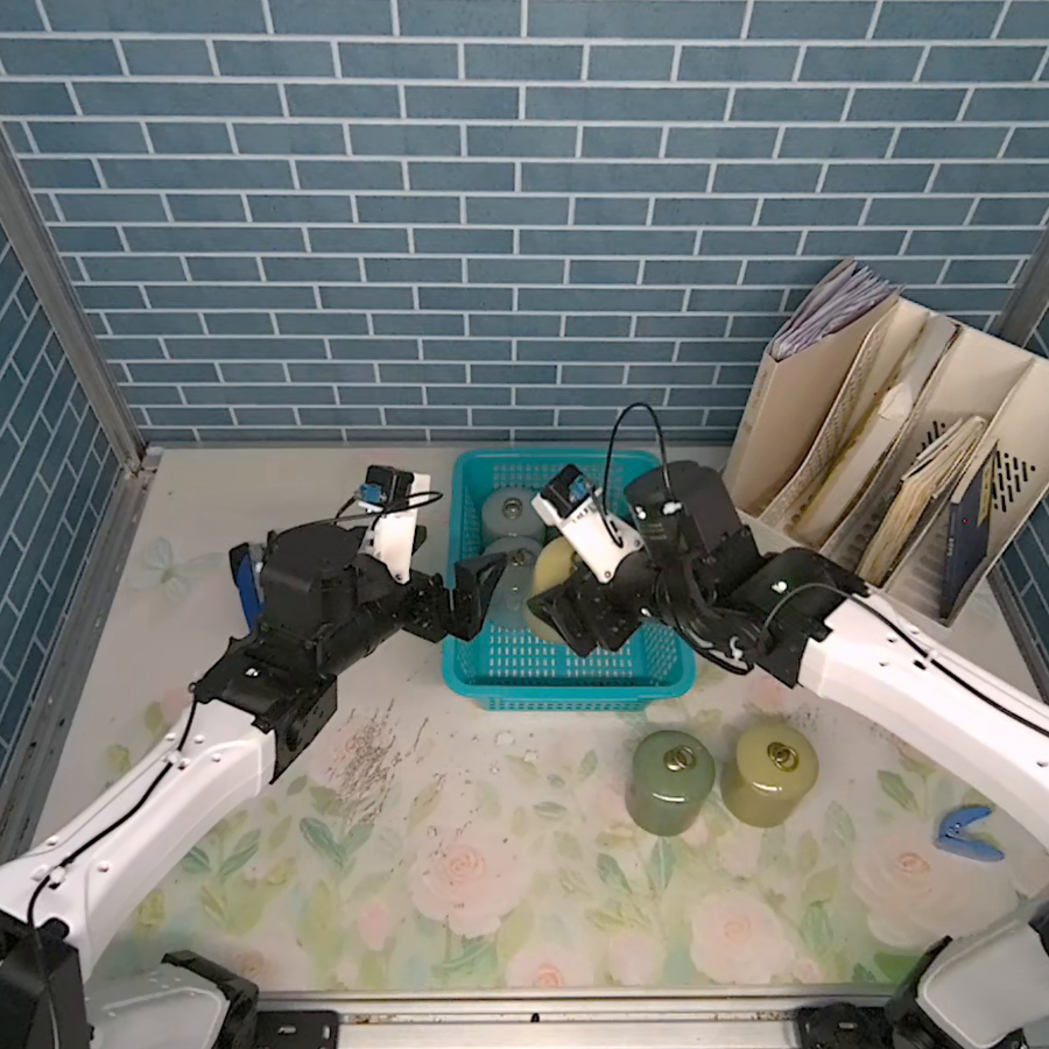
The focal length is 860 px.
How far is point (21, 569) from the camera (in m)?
1.001
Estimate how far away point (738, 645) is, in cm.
56.3
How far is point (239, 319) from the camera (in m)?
1.108
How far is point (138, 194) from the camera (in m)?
0.973
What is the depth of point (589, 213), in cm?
99.3
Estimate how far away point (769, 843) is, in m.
0.881
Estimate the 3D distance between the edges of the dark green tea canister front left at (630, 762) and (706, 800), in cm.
8.3
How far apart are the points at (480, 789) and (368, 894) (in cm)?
15.2
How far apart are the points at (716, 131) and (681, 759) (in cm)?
66.1
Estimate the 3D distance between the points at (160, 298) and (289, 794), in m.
0.632
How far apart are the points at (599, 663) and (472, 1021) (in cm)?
39.5
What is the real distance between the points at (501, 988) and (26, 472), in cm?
77.6
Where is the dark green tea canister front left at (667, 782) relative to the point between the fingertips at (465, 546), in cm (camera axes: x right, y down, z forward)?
19.5, 23.3, 4.3
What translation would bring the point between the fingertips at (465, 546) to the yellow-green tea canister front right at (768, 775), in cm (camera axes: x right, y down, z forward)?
29.4, 22.6, 4.2
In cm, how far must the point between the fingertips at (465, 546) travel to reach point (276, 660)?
22.4
